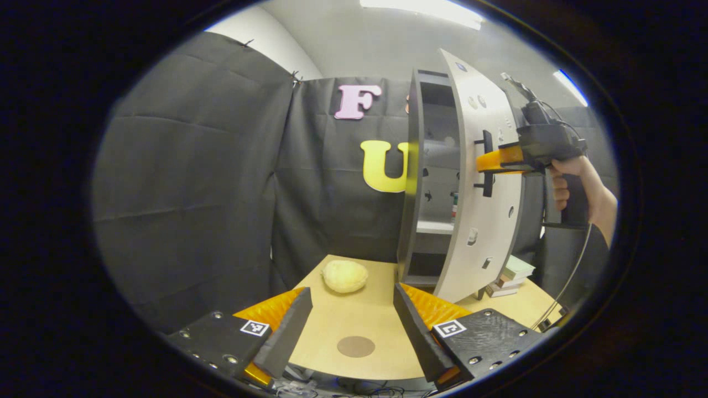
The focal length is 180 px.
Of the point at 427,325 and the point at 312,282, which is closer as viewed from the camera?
the point at 427,325

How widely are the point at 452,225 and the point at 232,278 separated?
1032mm

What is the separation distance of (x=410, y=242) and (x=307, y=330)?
44.8cm

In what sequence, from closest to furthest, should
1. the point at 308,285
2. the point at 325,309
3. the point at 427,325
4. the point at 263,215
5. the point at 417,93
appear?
the point at 427,325 → the point at 417,93 → the point at 325,309 → the point at 308,285 → the point at 263,215

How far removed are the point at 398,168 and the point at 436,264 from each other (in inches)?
22.53

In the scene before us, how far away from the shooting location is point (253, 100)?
707mm

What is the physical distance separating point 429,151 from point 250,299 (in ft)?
4.250

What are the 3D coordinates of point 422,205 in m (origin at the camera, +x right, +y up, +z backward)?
(0.317, -0.017, -0.758)

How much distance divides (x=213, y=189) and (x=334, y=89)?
1003 millimetres

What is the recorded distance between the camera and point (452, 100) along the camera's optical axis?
1.860 feet

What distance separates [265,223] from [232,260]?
1.018 ft

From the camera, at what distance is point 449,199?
2.387ft

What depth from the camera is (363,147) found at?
937mm

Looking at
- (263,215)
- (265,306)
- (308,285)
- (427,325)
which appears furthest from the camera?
(263,215)

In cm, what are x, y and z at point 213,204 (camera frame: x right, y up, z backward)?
(-61.4, -1.1, -60.7)

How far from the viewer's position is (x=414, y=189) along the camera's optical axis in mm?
526

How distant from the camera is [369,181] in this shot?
3.034 ft

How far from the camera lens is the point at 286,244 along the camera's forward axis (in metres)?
1.027

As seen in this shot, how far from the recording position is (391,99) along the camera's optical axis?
922mm

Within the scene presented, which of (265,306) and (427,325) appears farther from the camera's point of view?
(265,306)

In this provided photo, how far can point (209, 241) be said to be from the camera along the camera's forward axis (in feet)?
1.900

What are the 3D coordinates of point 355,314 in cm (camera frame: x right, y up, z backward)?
(1.0, -43.4, -49.3)

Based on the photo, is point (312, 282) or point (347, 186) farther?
point (347, 186)
